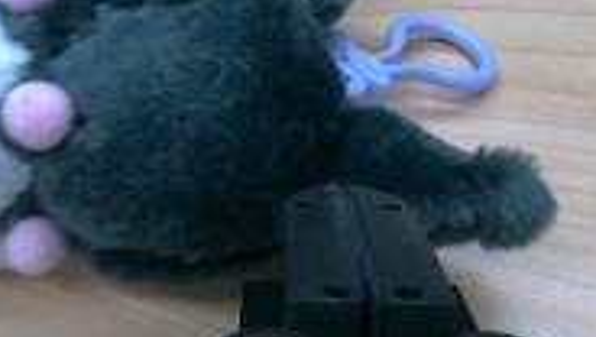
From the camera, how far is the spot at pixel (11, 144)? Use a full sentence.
The estimated depth of the spot at pixel (11, 144) from the camera is 0.113 metres.
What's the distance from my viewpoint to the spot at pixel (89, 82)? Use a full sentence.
Measured from the camera, the spot at pixel (89, 82) is 0.112 metres away.
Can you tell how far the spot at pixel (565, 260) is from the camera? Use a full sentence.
Looking through the camera, the spot at pixel (565, 260) is about 0.140 metres away.
